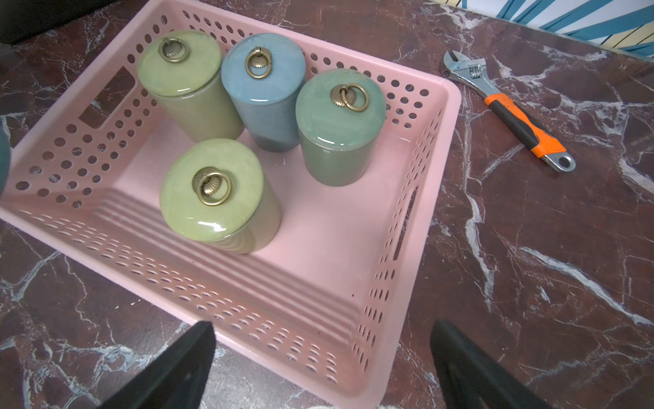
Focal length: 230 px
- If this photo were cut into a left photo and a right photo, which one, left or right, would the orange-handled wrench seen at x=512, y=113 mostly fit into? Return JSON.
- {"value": "right"}
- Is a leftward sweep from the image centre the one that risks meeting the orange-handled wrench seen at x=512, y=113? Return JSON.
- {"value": "no"}
